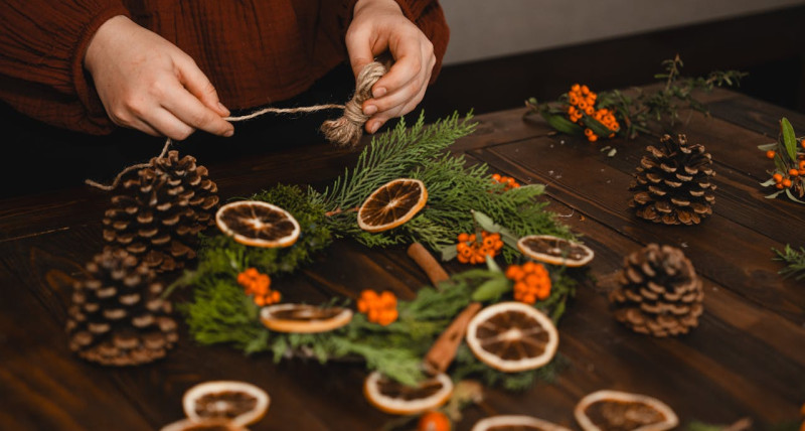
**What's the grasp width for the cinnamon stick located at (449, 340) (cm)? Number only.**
1.4

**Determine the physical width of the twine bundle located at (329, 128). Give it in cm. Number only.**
3.6

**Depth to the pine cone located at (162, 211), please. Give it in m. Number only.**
0.764

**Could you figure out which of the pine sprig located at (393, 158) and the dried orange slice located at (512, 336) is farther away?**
pine sprig

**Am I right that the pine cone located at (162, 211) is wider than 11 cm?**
nope

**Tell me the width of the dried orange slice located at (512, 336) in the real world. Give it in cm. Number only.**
5.8

